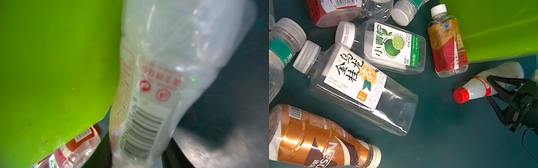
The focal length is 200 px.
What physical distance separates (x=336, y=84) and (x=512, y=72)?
415 millimetres

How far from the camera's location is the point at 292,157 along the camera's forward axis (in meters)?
0.210

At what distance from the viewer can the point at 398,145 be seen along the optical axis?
1.199ft

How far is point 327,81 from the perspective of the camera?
0.793 ft

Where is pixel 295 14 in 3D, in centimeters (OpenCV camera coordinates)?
(-15.6, -9.3, 26.6)

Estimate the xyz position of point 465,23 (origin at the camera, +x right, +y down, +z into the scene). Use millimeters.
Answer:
(119, -111, 398)

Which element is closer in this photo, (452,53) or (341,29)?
(341,29)

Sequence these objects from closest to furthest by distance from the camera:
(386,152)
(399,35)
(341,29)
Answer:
1. (341,29)
2. (399,35)
3. (386,152)

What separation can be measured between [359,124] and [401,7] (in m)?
0.195

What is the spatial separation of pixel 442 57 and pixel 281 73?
27.2 cm

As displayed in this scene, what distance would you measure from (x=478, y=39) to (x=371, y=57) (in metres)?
0.217

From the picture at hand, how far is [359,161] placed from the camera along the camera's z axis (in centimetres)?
27.3

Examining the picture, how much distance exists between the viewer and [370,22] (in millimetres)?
289

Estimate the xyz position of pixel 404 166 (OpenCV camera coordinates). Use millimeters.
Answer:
(-1, 139, 371)

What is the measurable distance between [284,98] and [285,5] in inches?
4.79

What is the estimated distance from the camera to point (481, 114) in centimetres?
51.7

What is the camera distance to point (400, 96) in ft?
1.025

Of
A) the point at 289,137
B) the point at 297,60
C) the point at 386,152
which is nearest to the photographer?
the point at 289,137

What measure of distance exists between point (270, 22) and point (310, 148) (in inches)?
5.57

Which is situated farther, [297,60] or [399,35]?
[399,35]

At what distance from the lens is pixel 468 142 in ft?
1.577

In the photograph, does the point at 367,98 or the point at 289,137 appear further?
the point at 367,98

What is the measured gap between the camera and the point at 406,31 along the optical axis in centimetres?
33.3
